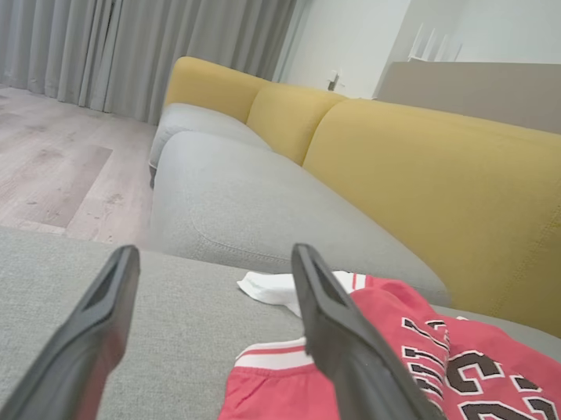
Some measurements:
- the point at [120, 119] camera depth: 125 inches
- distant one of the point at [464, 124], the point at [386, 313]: the point at [464, 124]
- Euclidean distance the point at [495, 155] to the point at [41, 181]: 58 inches
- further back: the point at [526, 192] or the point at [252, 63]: the point at [252, 63]
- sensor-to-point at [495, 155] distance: 35 inches
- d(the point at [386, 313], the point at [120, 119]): 130 inches
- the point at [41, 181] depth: 54 inches
